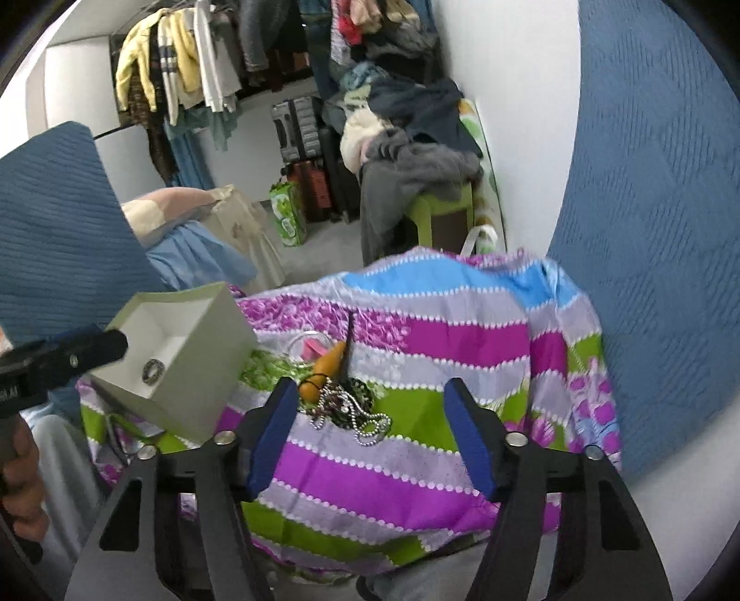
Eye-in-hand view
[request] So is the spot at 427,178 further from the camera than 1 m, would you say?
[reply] No.
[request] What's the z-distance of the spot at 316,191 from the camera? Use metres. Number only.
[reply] 1.651
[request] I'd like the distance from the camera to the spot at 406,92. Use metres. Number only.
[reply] 0.866
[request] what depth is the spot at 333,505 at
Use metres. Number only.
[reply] 0.209
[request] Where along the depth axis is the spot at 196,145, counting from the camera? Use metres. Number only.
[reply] 1.883
